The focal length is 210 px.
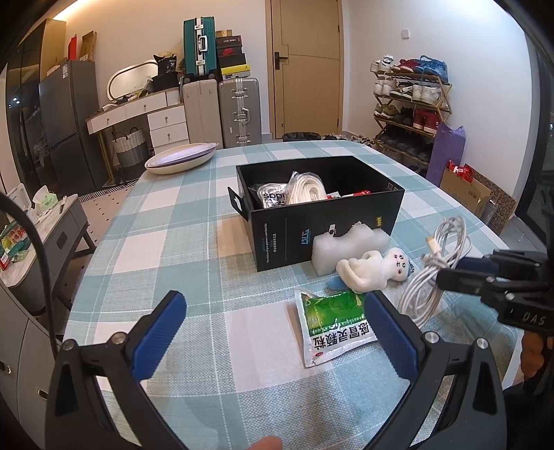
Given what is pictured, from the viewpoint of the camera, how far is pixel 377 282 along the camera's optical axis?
6.82 inches

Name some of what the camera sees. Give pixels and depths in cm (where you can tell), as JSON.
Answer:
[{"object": "white foam block", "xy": [350, 245], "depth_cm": 20.7}, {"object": "white plush doll", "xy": [371, 270], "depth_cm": 17.4}, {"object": "shallow white dish", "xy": [180, 160], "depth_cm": 42.5}, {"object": "shoe rack", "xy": [412, 103]}, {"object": "green sachet", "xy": [332, 318], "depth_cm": 16.2}, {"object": "cable", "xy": [447, 242]}]

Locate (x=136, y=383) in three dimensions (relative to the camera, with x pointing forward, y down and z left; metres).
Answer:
(0.041, 0.046, 0.042)

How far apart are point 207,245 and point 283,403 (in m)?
0.197

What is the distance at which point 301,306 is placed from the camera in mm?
173

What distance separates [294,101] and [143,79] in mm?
1688

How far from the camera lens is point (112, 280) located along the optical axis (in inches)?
7.96

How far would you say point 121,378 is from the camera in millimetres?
40

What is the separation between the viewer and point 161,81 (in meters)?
1.303

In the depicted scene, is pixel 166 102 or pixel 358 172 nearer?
pixel 358 172

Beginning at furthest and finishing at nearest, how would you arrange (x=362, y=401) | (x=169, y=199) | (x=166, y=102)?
(x=166, y=102), (x=169, y=199), (x=362, y=401)

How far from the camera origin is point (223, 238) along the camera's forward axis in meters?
0.268

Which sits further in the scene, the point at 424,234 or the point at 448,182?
the point at 448,182

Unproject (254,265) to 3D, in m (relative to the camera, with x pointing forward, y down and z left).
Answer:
(0.229, 0.038, 0.022)

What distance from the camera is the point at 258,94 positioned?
5.221ft

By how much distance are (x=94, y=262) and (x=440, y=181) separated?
64.01 inches

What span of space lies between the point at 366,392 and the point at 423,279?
0.104m

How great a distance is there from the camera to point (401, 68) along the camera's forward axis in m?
0.999
